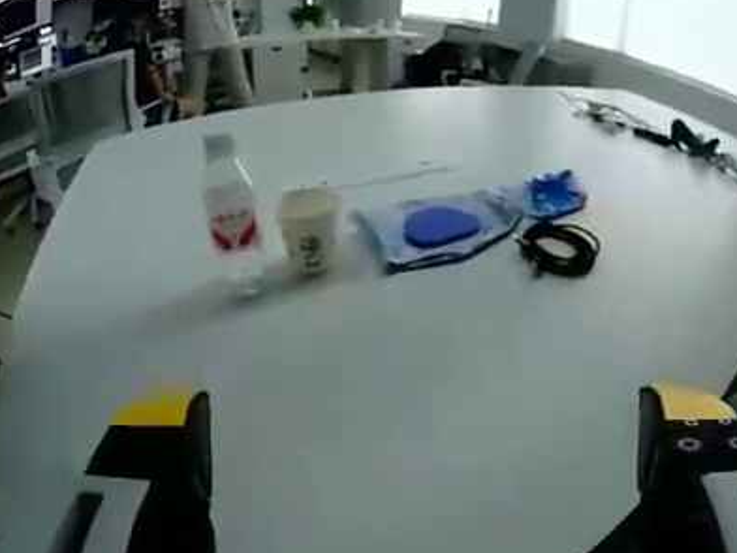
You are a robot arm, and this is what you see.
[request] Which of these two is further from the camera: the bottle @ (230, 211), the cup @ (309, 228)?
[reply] the cup
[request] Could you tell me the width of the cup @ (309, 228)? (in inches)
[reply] 2.3 inches
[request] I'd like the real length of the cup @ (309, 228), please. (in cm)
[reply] 9.7 centimeters
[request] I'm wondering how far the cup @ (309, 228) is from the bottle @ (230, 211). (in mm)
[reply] 86 millimeters
